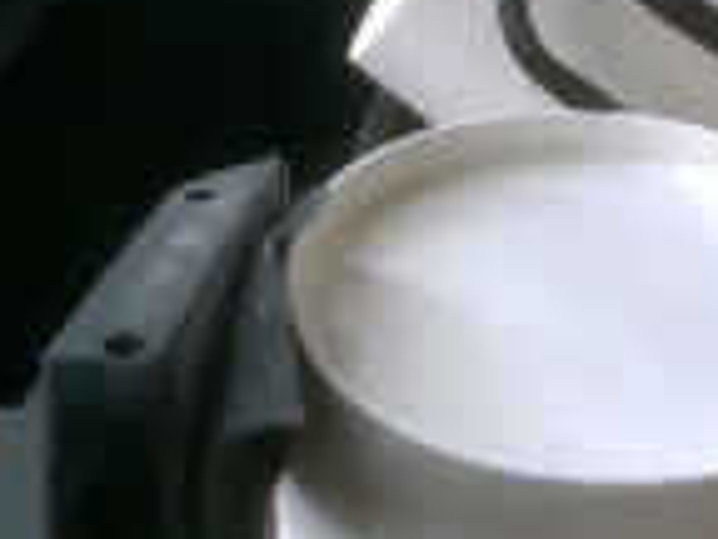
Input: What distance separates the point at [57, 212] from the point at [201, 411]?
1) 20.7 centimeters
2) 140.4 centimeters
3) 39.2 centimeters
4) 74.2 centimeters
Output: 2)
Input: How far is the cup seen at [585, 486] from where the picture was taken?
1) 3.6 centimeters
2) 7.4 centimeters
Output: 2)
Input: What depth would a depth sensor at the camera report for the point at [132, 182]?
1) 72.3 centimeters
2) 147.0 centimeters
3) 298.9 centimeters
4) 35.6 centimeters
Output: 2)
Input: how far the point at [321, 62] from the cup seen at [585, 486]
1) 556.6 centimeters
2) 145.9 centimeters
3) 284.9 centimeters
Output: 2)
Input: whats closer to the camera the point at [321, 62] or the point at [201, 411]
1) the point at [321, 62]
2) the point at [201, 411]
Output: 2)
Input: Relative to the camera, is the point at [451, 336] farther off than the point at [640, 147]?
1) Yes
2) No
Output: 2)
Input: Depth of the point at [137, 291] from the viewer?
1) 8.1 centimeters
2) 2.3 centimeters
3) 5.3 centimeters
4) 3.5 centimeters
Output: 1)
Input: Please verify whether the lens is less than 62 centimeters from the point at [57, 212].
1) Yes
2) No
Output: 2)
